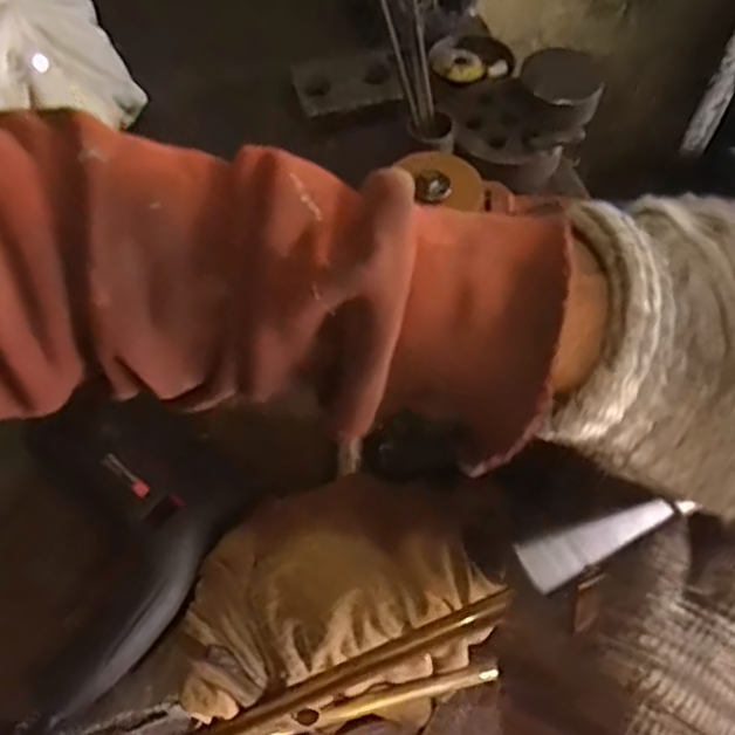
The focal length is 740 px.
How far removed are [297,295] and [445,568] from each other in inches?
12.73

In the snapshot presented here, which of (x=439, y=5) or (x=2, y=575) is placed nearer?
(x=2, y=575)

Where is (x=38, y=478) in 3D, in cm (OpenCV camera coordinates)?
(-23.8, 8.0, 53.4)

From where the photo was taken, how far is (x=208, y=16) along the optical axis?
0.790 metres

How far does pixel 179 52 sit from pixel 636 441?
69.7 centimetres

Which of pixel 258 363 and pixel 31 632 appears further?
pixel 31 632

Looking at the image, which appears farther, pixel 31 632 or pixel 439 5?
pixel 439 5

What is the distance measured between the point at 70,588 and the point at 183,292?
0.365 meters

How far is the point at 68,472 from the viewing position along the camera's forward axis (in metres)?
0.530

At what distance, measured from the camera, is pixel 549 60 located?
0.630 metres

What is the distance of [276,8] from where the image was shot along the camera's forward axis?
81.9 centimetres

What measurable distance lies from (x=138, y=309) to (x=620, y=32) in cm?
119.6

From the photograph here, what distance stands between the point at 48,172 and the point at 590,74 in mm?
556

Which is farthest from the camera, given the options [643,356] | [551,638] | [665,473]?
[551,638]

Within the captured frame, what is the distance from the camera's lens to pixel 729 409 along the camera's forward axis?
0.212 m

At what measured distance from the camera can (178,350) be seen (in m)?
0.223

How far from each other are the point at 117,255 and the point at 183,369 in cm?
4.2

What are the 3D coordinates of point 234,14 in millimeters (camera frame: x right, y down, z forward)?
(-144, -383, 802)

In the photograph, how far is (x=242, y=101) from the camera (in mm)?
745

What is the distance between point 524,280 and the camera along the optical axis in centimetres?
21.1

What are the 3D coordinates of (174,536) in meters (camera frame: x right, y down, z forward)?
(-0.126, 0.111, 0.483)

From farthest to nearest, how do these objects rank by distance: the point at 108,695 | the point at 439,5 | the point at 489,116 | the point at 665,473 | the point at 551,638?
1. the point at 439,5
2. the point at 489,116
3. the point at 108,695
4. the point at 551,638
5. the point at 665,473

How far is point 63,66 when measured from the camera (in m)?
0.605
